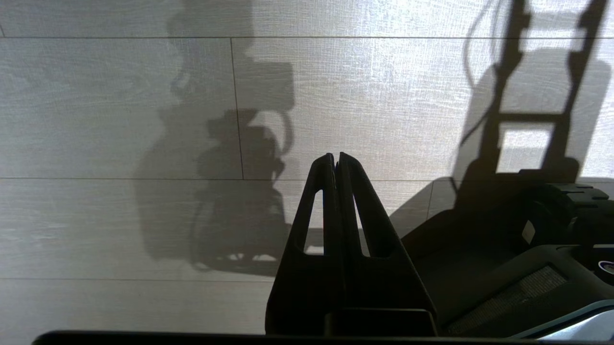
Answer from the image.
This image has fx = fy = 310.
Camera-to-point (x=89, y=94) range? -> Approx. 415mm.
Please report the distance between the lens and point (x=251, y=314). -> Approx. 568mm.
Quick one: depth of point (x=223, y=279)? -> Approx. 536mm.
How far back from the lens is point (x=255, y=178)? -> Approx. 458mm.
depth from camera for point (x=377, y=76) -> Approx. 399mm.
What depth would a depth sensor at the camera report for point (x=348, y=17)? -> Approx. 372mm.
Work out how far point (x=460, y=219) is from the camera's viewpoint. -> Approx. 480mm.
